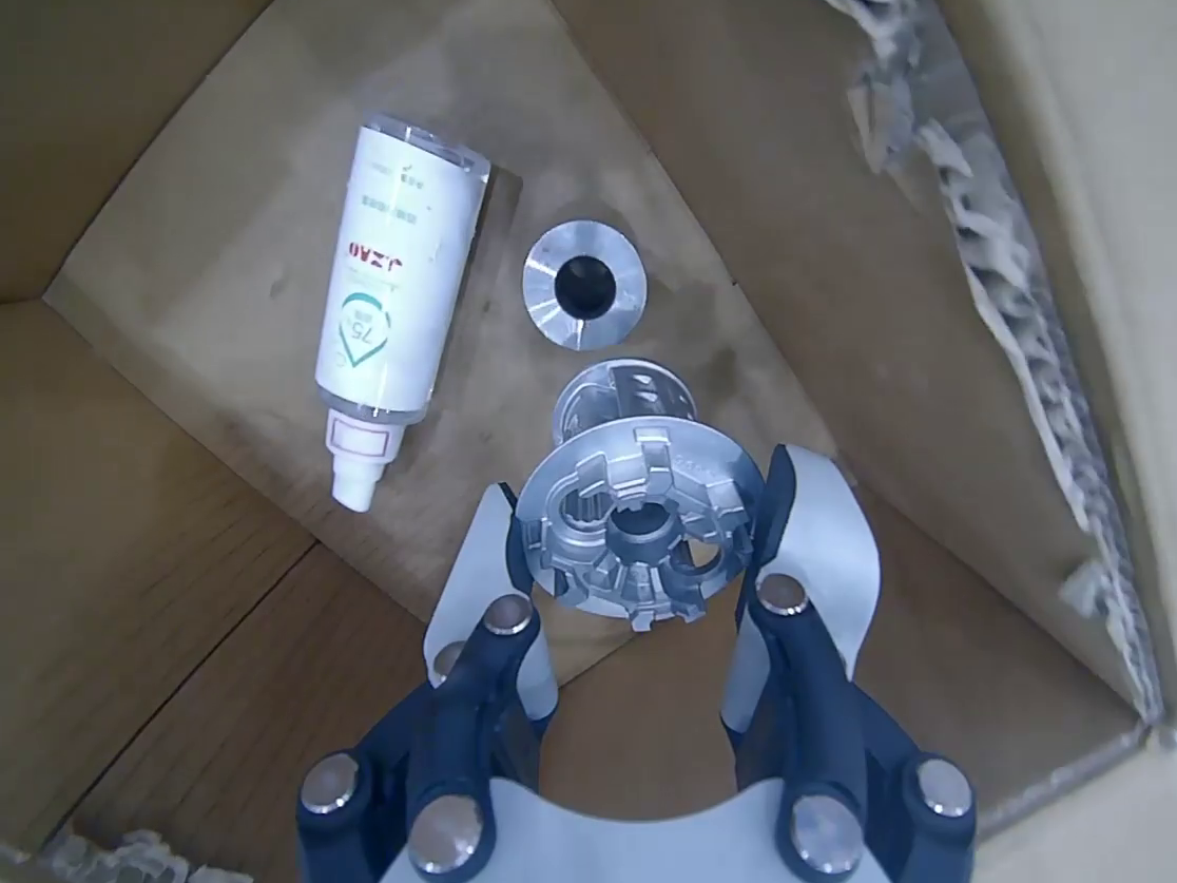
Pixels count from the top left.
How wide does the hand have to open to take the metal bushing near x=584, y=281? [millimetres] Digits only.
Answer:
47
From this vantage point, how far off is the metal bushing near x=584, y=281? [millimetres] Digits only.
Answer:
197
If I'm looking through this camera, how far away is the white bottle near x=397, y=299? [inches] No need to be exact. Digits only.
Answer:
7
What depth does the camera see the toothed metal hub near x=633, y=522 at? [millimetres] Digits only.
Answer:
119
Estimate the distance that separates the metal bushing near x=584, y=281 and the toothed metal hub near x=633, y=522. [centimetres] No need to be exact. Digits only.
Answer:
12
